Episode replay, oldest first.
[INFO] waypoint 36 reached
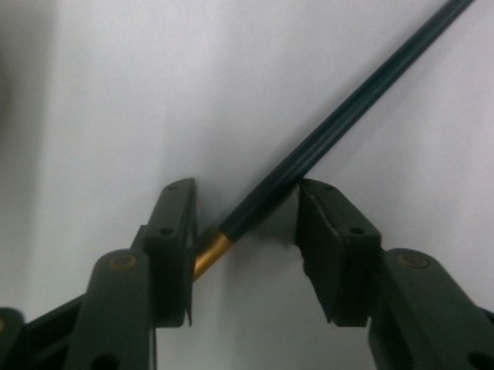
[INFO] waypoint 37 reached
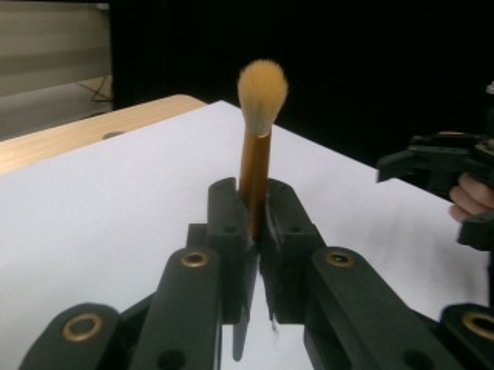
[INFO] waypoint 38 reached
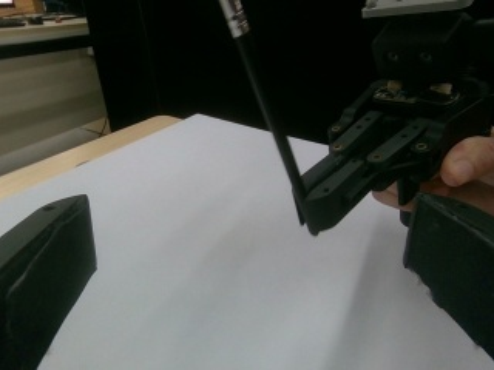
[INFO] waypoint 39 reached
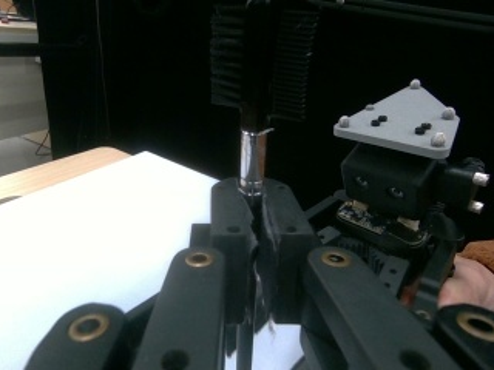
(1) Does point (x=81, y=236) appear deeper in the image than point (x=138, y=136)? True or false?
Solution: false
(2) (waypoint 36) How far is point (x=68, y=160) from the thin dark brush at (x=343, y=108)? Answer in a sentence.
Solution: The distance is about 8.7 centimeters.
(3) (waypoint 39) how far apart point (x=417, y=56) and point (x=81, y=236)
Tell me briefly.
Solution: Somewhere around 96.3 centimeters.
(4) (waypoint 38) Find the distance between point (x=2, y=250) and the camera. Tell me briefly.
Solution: 5.8 centimeters.
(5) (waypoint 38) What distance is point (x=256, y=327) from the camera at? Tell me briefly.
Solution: 25.9 centimeters.
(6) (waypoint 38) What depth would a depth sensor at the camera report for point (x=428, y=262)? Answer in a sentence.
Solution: I'd say 8.2 centimeters.
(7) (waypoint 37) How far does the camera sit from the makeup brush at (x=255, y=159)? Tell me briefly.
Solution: 9.0 centimeters.
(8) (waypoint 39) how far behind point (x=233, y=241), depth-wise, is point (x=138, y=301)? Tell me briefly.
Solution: by 22.8 centimeters
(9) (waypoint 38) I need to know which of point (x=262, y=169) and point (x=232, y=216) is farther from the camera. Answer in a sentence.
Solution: It would be point (x=262, y=169).
